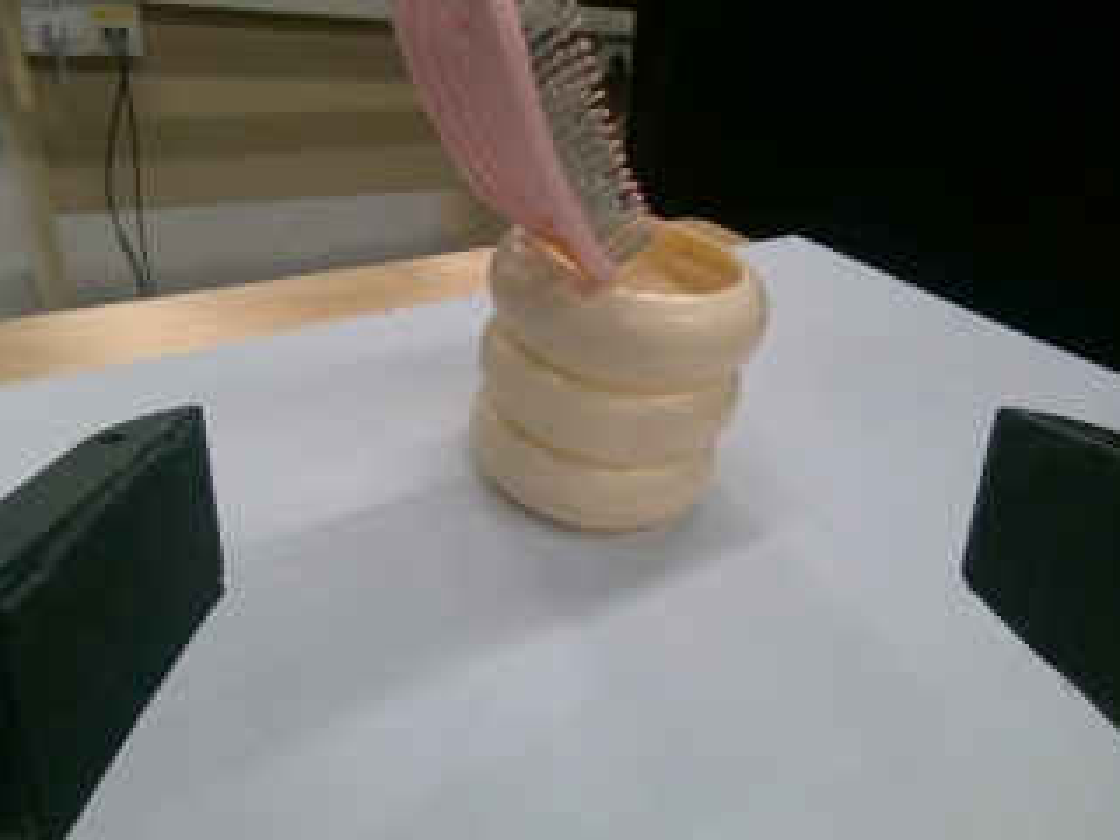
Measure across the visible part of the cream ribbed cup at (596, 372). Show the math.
Physical span ≈ 9.6 cm
Opposite edges: (482, 357), (739, 391)
Span in the image = sqrt((739 - 482)^2 + (391 - 357)^2) = 259 px
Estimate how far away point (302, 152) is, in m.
1.543
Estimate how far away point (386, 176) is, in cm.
167.7
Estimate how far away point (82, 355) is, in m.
0.386
